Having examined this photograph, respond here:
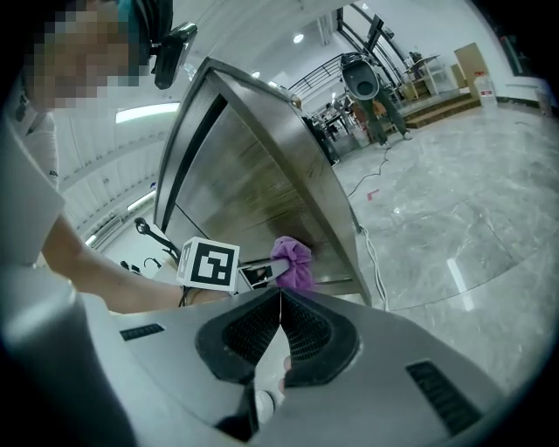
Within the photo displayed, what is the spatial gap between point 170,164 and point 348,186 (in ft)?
4.37

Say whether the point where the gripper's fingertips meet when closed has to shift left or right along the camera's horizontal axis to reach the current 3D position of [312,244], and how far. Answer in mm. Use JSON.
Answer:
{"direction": "right", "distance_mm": 73}

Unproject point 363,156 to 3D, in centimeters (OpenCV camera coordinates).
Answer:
(116.8, -94.1, 157.9)

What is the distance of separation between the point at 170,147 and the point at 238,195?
0.700 feet

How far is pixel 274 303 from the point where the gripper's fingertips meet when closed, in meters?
0.02

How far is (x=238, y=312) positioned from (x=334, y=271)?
293 mm

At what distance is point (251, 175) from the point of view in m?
0.22

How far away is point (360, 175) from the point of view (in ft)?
3.94

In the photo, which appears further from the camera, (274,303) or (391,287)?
(391,287)

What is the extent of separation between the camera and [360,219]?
29.65 inches

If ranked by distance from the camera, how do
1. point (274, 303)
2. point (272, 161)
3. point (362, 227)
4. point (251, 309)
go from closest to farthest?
point (251, 309) → point (274, 303) → point (272, 161) → point (362, 227)

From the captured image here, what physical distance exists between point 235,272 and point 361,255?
0.60 m

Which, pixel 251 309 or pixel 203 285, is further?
pixel 203 285

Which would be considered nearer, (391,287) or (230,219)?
(230,219)

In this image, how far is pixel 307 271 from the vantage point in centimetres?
27.7

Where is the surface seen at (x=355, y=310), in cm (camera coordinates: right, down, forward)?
(4.6, 5.4, 6.7)

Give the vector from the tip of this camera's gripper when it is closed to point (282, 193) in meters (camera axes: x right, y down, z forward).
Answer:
(0.009, -0.104, 0.118)

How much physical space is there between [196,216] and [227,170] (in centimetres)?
22.8

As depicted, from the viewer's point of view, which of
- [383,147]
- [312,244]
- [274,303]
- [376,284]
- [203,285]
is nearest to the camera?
[274,303]

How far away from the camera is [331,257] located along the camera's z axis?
280mm

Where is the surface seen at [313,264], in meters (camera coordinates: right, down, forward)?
(0.079, 0.102, 0.315)

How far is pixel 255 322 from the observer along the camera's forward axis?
74 mm

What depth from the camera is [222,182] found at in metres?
0.25

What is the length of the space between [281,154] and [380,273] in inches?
22.22

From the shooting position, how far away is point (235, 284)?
0.539ft

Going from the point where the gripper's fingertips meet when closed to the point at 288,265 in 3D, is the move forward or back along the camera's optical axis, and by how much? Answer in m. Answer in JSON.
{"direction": "forward", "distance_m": 0.152}

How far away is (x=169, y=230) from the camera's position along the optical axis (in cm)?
52.6
